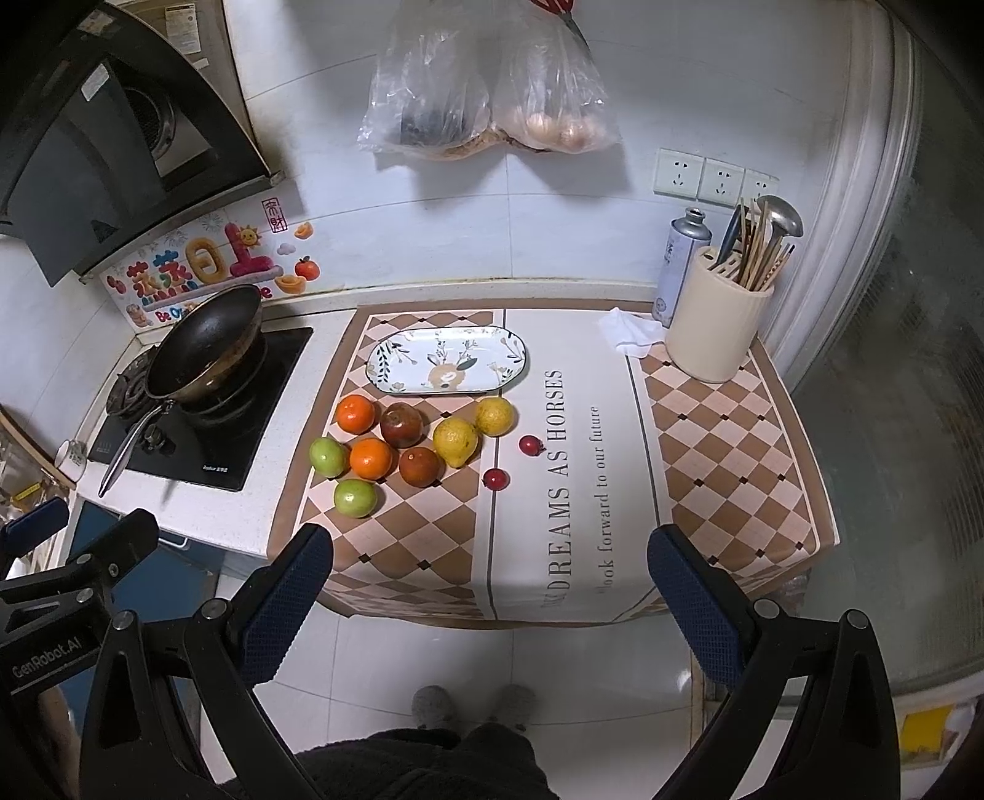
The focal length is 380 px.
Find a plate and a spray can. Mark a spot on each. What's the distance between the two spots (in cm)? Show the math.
Plate: pixel (446, 360), depth ≈ 65.9 cm
Spray can: pixel (681, 267), depth ≈ 57.9 cm
Offset across the image ≈ 45.1 cm
Depth offset = 65.9 − 57.9 = 8.0 cm
Total distance = √(offset across the image² + depth offset²) = √(45.1² + 8.0²) = 45.8 cm
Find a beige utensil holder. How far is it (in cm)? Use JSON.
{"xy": [716, 335], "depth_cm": 52.4}
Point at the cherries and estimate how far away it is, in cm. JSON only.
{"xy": [495, 479], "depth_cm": 50.4}
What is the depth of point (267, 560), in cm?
47.7
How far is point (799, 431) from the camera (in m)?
0.52
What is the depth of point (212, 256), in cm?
66.4
